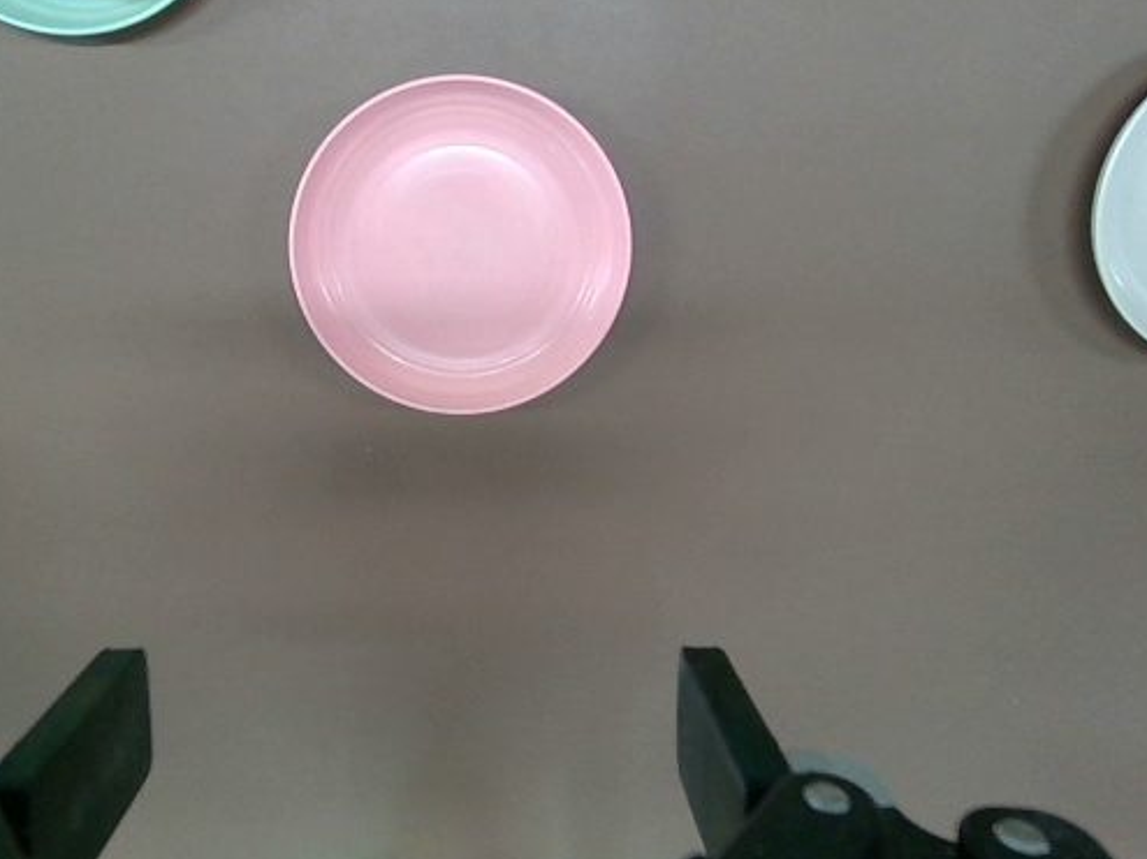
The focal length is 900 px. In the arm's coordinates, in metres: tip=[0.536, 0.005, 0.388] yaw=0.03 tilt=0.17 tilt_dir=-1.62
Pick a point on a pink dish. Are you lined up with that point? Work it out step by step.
Pink dish: pixel (462, 244)
Where the gripper would land: (463, 269)
Gap right in the image ≈ -0.001 m
Gap up in the image ≈ 0.016 m
Image right, in the arm's axes = (cos(yaw), sin(yaw)) = (cos(0.03), sin(0.03)) = (1.000, 0.030)
Image up, in the arm's axes = (-sin(yaw), cos(yaw)) = (-0.030, 1.000)
Move = gap right * image right + gap up * image up = -0.001 * (1.000, 0.030) + 0.016 * (-0.030, 1.000) = (-0.001, 0.016) m
Target = tip + move = (0.536, 0.005) + (-0.001, 0.016) = (0.535, 0.021) m
Length of the move = sqrt((-0.001)^2 + 0.016^2) = 0.016 m
Lined up (within 0.02 m)? 0.016 < 0.02, so yes
